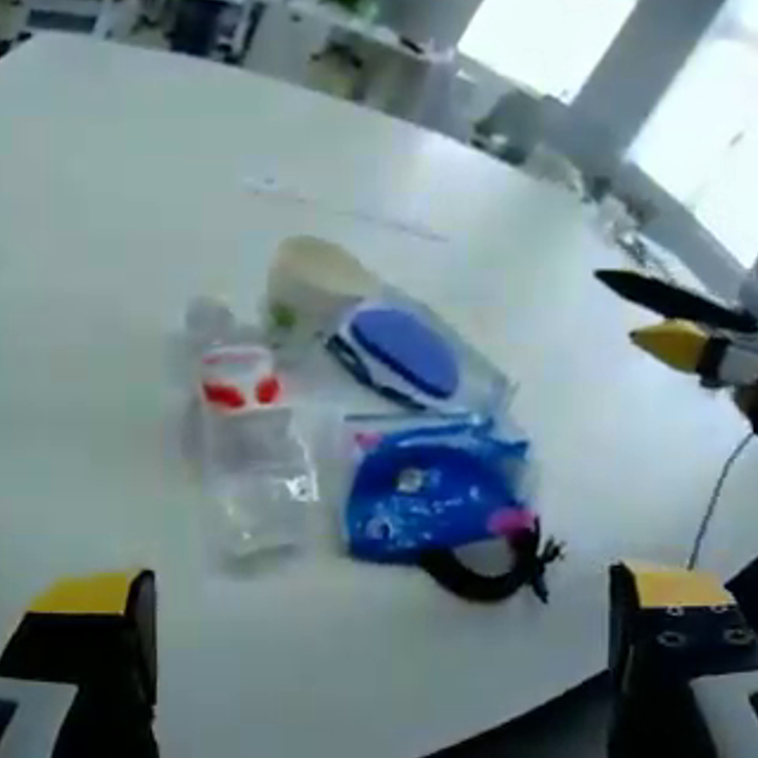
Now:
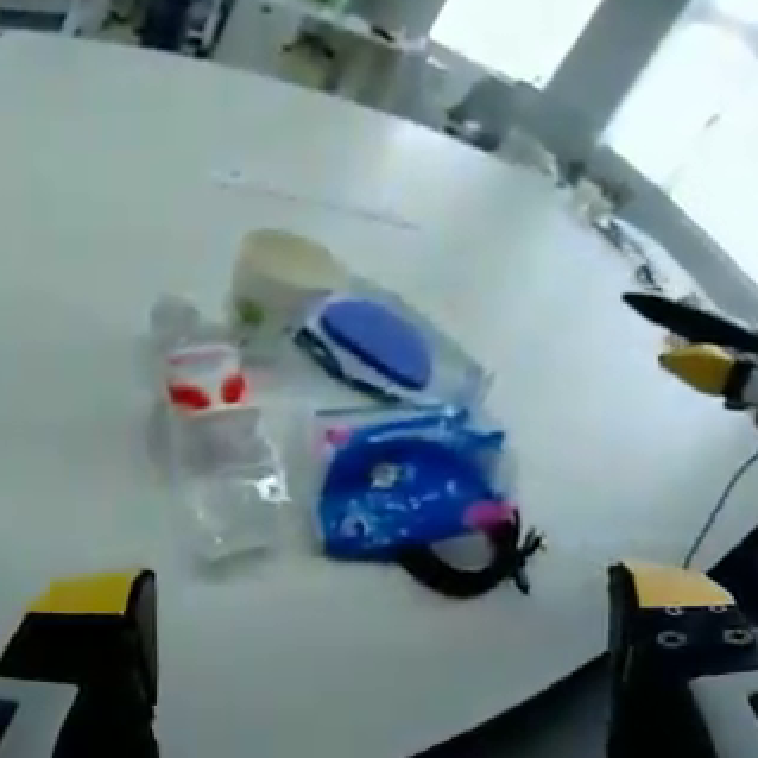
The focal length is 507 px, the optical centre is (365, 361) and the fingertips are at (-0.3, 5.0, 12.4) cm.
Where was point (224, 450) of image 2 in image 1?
[257, 449]
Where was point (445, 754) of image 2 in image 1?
[469, 750]
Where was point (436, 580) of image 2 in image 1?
[458, 585]
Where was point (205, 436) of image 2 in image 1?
[238, 434]
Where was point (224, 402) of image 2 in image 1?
[258, 403]
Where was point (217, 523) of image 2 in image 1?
[246, 520]
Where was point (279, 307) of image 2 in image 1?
[312, 312]
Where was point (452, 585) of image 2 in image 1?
[474, 590]
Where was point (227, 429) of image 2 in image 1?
[260, 429]
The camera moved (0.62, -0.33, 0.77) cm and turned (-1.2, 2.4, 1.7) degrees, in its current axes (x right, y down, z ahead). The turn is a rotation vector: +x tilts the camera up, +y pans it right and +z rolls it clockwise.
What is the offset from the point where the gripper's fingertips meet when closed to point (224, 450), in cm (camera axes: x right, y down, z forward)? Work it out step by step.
Same point in image 1: (257, 449)
Lens distortion: too large to triangulate
Depth ≈ 26.4 cm
Right of the camera ≈ -7.6 cm
Down from the camera ≈ 4.8 cm
Offset = (right, down, depth) - fingertips = (-7.6, 4.8, 26.4) - (-0.3, 5.0, 12.4) = (-7.3, -0.2, 14.0) cm
Is that point where the fingertips would close? no
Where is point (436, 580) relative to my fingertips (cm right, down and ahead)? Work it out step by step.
Same point in image 1: (458, 585)
Lens distortion: too large to triangulate
Depth ≈ 30.1 cm
Right of the camera ≈ 4.5 cm
Down from the camera ≈ 14.0 cm
Offset = (right, down, depth) - fingertips = (4.5, 14.0, 30.1) - (-0.3, 5.0, 12.4) = (4.8, 9.0, 17.7) cm
Is that point where the fingertips would close? no
